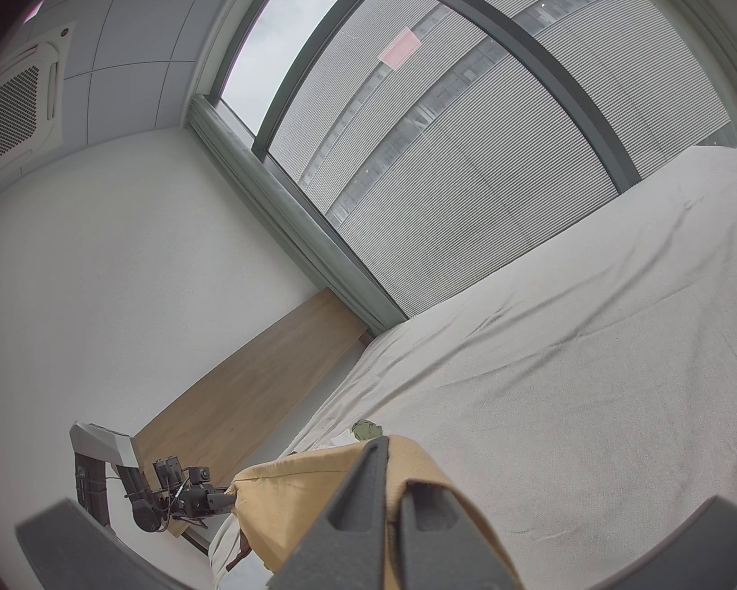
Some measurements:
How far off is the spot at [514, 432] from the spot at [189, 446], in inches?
43.9 inches
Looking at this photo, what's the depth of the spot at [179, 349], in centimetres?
The camera is 91.3 centimetres from the spot at [179, 349].
